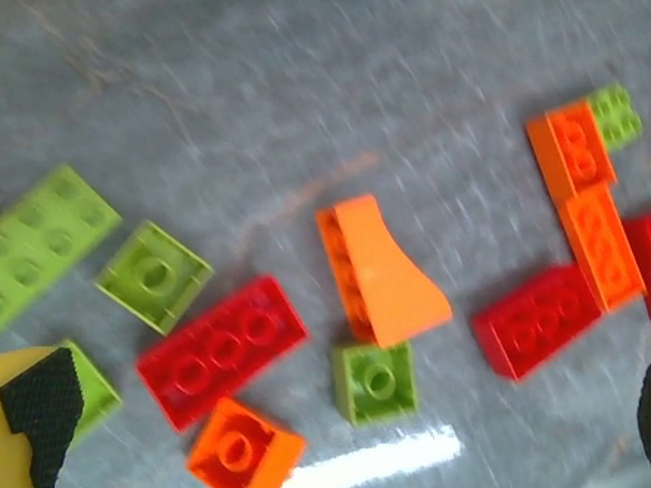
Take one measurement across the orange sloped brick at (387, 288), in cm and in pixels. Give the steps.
True size ≈ 6.5 cm
Opposite edges: (347, 201), (410, 338)
Size in pixels = √((410 − 347)² + (338 − 201)²) = 151 px
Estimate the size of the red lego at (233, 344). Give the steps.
True size ≈ 6.3 cm
Opposite edges: (155, 396), (291, 306)
Size in pixels = √((291 − 155)² + (396 − 306)²) = 163 px
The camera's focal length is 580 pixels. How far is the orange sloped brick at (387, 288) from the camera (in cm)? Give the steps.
Depth = focal length × true size ÷ size in pixels = 580 × 6.5 ÷ 151 = 25.0 cm
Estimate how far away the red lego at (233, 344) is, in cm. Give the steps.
Depth = focal length × true size ÷ size in pixels = 580 × 6.3 ÷ 163 = 22.4 cm
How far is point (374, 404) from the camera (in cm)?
25.4
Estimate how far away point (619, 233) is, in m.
0.325
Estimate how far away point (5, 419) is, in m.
0.075
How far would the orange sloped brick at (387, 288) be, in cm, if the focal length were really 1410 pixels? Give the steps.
Depth = focal length × true size ÷ size in pixels = 1410 × 6.5 ÷ 151 = 60.7 cm
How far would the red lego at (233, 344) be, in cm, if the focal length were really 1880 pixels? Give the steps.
Depth = focal length × true size ÷ size in pixels = 1880 × 6.3 ÷ 163 = 72.7 cm
